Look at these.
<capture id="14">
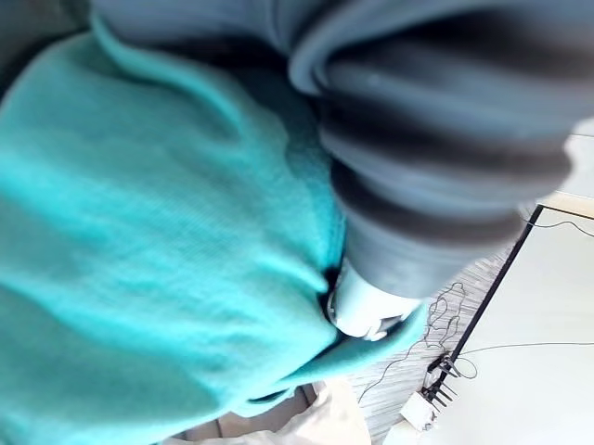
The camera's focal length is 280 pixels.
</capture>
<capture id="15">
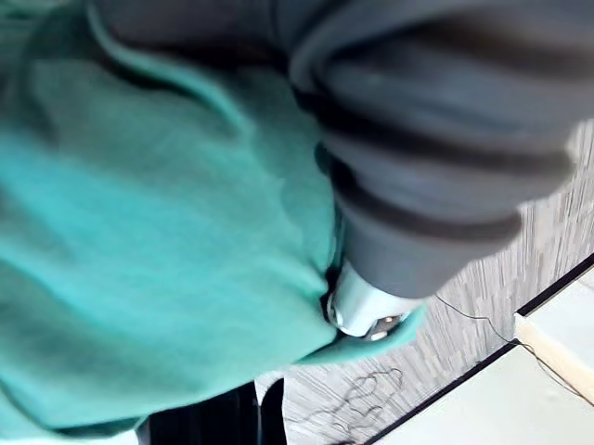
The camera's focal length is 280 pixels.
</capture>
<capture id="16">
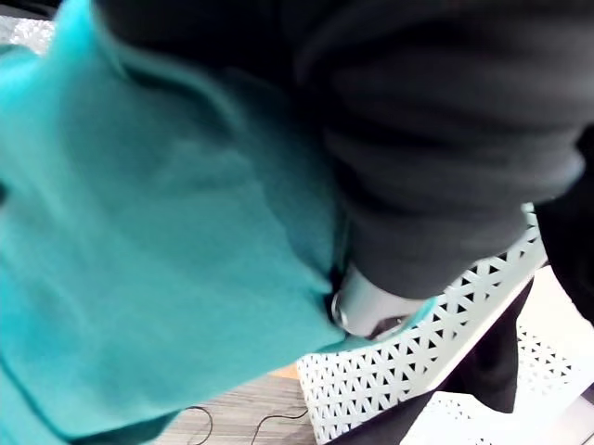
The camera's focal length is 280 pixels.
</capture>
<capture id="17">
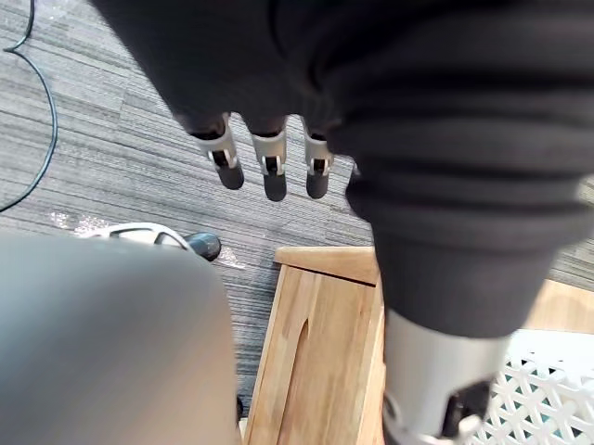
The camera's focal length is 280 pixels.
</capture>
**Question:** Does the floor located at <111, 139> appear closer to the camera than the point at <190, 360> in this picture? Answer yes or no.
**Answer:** No.

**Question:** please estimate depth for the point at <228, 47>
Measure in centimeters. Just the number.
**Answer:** 6.8

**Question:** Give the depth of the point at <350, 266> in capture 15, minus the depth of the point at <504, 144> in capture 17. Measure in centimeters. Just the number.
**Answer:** 2.7

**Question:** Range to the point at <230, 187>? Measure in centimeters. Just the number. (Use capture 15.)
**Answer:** 5.6

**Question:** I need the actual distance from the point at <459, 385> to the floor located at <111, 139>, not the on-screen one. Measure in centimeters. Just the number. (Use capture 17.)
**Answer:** 61.5

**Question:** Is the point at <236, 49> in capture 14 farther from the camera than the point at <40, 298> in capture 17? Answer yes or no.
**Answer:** No.

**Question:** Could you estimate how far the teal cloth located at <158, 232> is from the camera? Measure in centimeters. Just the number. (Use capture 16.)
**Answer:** 6.4

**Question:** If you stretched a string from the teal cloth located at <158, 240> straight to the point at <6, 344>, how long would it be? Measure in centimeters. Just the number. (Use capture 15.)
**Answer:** 3.3

